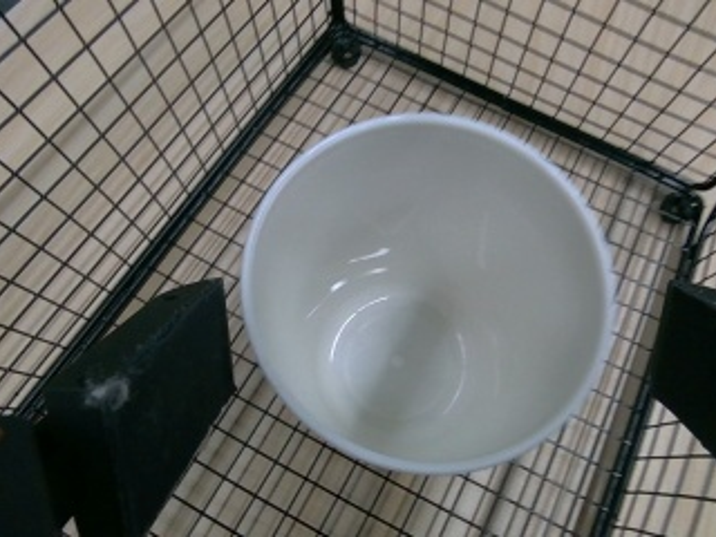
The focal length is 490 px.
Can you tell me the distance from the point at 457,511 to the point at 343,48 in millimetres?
220

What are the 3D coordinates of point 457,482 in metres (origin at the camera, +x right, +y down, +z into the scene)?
(0.038, 0.080, 0.179)

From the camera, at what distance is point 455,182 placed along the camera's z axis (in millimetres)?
122

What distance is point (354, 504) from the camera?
0.175 meters

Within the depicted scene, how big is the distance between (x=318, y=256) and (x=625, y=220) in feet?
0.519

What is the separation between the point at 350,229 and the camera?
0.453 ft

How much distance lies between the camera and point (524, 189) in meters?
0.109

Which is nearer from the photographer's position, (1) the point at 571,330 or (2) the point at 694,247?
(1) the point at 571,330

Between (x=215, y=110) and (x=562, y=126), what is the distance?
0.552ft

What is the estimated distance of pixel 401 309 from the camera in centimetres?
19.1

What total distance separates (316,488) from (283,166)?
5.50 inches

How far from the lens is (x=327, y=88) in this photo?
24.7 cm

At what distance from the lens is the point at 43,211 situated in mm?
225

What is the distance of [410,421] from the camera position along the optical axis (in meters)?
0.177

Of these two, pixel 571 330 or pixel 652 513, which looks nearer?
pixel 571 330

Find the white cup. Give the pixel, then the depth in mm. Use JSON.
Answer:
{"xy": [428, 294], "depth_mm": 184}

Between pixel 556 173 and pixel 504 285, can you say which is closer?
pixel 556 173

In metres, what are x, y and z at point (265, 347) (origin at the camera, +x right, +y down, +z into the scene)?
(-0.017, 0.014, 0.089)
